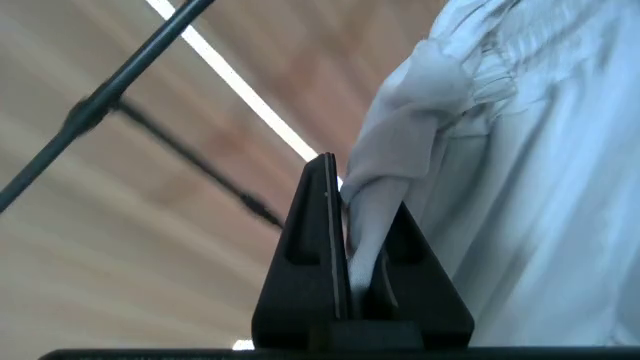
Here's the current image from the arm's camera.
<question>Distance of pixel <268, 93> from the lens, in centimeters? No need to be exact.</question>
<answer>approximately 80 centimeters</answer>
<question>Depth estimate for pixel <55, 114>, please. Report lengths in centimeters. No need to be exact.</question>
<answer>approximately 70 centimeters</answer>
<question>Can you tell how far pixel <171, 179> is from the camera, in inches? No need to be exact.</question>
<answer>approximately 35 inches</answer>
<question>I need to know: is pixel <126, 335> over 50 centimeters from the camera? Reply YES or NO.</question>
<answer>YES</answer>
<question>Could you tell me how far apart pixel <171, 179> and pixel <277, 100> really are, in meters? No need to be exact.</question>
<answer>approximately 0.36 meters</answer>
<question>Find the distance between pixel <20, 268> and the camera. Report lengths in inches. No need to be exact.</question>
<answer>approximately 35 inches</answer>
